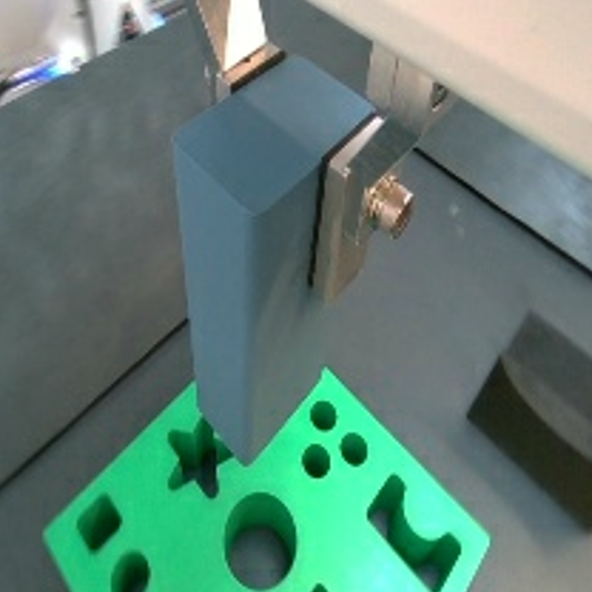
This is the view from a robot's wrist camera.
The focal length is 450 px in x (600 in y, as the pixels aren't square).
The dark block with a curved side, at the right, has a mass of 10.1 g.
**What's the camera's distance to the green shape board at (271, 539)?**
The depth is 0.358 m.

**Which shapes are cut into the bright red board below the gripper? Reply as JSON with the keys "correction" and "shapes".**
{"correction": "The board is green, not red.", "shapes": ["star", "circles", "square or diamond", "curved arch-like shape"]}

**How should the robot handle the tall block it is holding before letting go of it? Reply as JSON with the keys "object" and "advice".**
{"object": "tall blue-grey block", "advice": "Keep a firm grip on its opposite flat sides, hold it upright, and lower it until it is supported before opening the jaws."}

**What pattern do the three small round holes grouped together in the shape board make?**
They are arranged in a small triangle.

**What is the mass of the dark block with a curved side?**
The dark block with a curved side has a mass of 10.1 g.

**depth check: the star cutout at (194, 462) vs the spot at (140, 214), which is farther**
The spot at (140, 214), I'd say.

